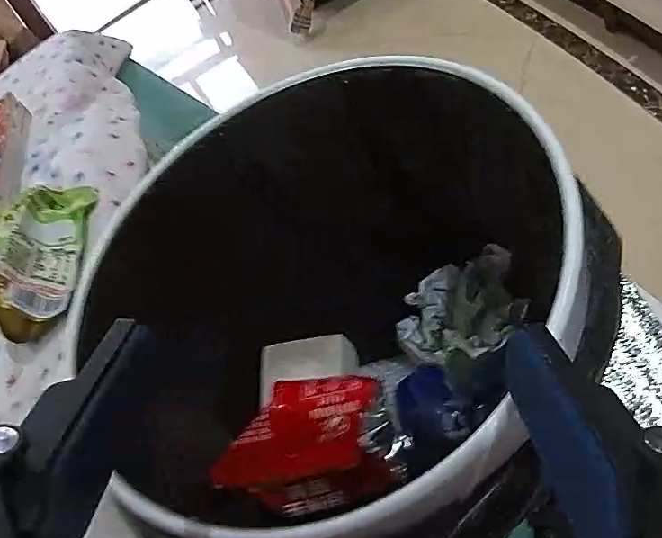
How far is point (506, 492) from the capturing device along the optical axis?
0.436 ft

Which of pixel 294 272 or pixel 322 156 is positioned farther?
pixel 294 272

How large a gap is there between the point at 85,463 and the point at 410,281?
0.248 meters

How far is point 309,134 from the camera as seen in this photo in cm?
26.2

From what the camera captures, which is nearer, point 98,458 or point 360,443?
point 98,458

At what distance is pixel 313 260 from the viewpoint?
0.308 meters

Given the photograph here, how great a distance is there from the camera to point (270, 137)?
0.857 ft

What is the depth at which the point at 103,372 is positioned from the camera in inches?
3.81

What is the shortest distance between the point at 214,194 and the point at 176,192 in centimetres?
1.9

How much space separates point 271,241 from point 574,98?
29.99 inches

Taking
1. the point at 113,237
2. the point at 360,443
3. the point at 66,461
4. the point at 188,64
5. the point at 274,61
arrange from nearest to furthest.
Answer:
1. the point at 66,461
2. the point at 360,443
3. the point at 113,237
4. the point at 274,61
5. the point at 188,64

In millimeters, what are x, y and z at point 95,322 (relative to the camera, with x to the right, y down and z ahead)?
(-100, 26, 222)

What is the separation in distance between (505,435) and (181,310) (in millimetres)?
184

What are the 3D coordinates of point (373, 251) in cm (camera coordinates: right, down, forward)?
(2.4, -1.0, 31.0)

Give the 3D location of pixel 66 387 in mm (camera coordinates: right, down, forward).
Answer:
(-48, 23, 93)

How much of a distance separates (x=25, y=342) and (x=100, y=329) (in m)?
0.081

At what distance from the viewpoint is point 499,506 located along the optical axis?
0.435 feet

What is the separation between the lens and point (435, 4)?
3.885ft

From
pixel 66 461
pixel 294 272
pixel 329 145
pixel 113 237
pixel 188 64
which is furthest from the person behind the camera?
pixel 188 64

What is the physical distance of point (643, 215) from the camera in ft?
2.222

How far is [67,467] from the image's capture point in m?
0.076

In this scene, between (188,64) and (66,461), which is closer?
(66,461)

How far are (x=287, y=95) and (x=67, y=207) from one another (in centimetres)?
16.4
